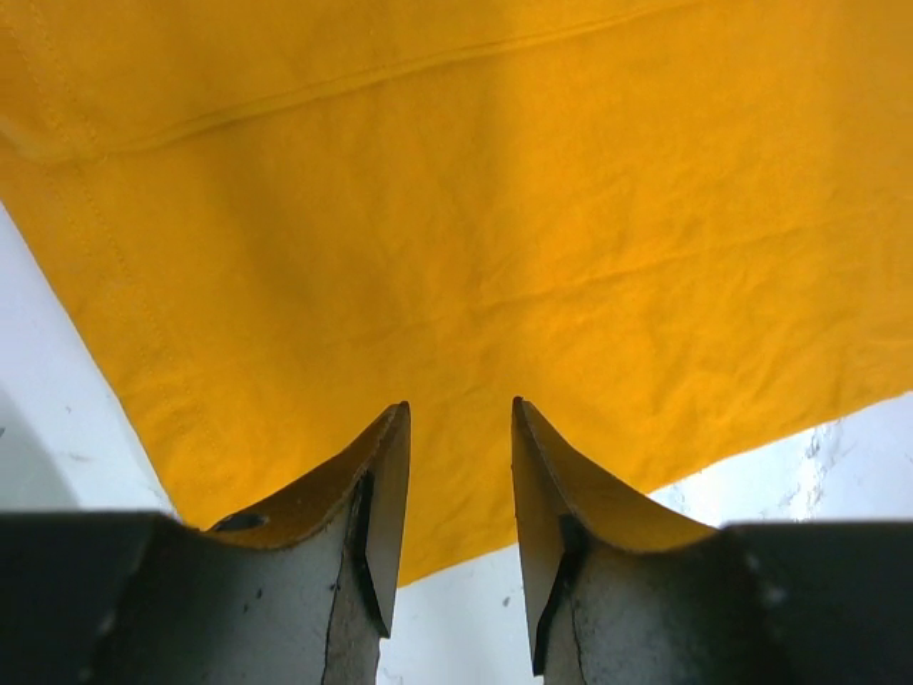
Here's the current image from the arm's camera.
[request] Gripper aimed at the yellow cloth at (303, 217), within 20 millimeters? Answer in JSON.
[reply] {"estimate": false}
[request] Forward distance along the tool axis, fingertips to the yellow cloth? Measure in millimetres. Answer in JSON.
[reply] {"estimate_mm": 61}
